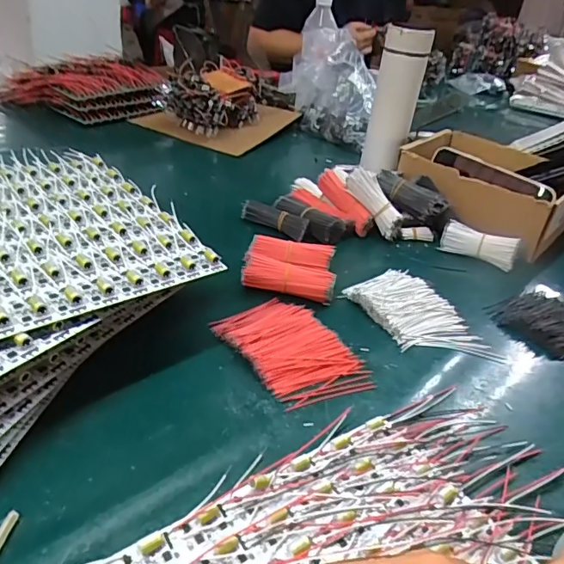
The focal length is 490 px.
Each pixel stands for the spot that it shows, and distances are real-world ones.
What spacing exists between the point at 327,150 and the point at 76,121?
463 mm

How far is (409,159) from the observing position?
0.67 metres

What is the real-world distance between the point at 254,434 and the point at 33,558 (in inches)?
5.83

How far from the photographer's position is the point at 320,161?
0.89 metres

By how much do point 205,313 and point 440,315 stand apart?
0.767 feet

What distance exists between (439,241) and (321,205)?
16.0 centimetres

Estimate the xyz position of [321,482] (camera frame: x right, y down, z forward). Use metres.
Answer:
(0.025, 0.129, 0.316)

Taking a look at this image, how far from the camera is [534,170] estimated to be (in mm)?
693

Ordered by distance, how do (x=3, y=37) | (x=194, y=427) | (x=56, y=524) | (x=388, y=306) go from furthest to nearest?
(x=3, y=37), (x=388, y=306), (x=194, y=427), (x=56, y=524)

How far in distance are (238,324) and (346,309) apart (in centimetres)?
12.1

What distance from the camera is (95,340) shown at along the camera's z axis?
35.6 centimetres

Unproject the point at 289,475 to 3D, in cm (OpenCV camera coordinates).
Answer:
(0.5, 12.6, 32.0)

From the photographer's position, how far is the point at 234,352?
1.374 feet

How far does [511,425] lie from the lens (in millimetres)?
384

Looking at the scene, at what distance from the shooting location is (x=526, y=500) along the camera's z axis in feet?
1.08

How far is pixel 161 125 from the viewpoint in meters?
0.94

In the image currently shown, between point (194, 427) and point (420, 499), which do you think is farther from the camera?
point (194, 427)

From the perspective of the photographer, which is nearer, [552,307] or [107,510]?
[107,510]

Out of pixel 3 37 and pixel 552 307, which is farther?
pixel 3 37

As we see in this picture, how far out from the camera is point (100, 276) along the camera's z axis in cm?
36.1

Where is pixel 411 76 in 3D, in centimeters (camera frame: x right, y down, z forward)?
(19.4, -30.8, 73.9)

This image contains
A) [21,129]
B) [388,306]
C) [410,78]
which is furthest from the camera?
[21,129]

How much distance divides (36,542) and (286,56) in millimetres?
1794
